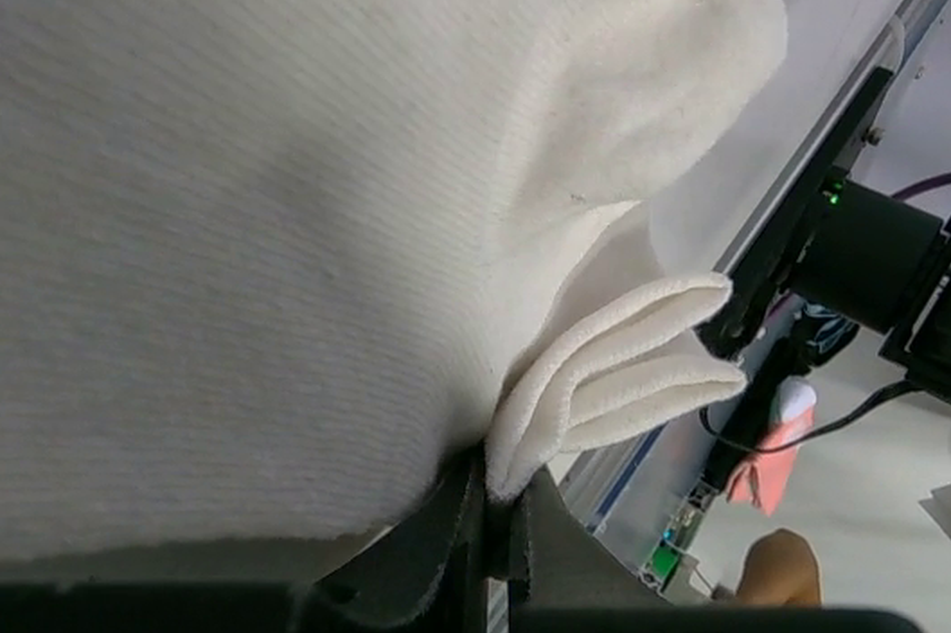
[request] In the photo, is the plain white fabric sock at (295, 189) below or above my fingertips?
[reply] above
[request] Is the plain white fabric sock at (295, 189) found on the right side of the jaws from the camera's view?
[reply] no
